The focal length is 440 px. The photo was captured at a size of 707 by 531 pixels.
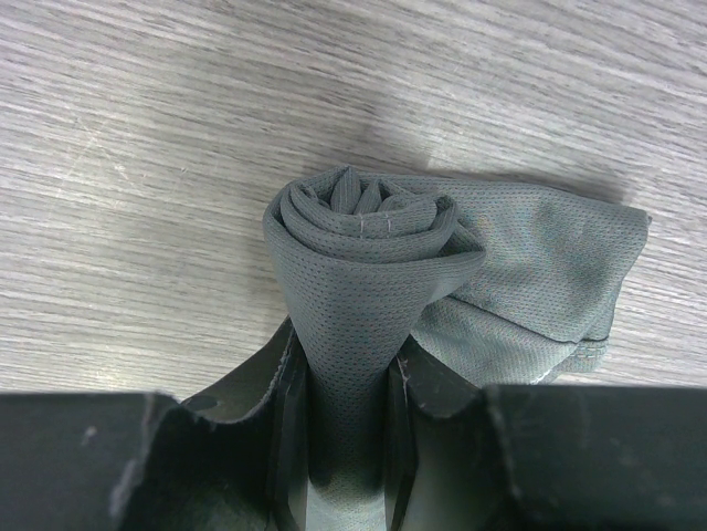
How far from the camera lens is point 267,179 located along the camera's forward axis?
129 millimetres

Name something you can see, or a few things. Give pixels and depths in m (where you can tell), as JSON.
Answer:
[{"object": "grey-green mesh t-shirt", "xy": [376, 288]}, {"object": "grey wood-grain table", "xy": [134, 166], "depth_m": 0.124}]

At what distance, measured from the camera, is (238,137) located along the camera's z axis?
0.399 feet

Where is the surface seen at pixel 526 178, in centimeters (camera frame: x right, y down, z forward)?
(5.3, -2.8, 13.4)

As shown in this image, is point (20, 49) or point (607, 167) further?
point (607, 167)

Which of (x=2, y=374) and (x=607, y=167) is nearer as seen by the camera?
(x=607, y=167)

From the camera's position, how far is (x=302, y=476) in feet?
0.35

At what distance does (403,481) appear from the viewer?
3.01 inches

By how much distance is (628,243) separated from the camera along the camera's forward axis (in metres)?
0.14

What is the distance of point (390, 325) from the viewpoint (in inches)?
3.84

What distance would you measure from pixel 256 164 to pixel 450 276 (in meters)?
0.06

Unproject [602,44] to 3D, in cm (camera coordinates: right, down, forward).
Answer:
(6.6, -6.0, 11.5)

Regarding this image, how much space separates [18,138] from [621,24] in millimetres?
165

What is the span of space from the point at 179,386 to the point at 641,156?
7.16 inches

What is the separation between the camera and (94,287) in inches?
5.68

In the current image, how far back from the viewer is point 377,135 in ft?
0.41

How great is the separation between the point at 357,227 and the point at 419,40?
0.05 m

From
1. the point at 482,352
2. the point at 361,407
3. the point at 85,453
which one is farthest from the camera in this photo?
the point at 482,352
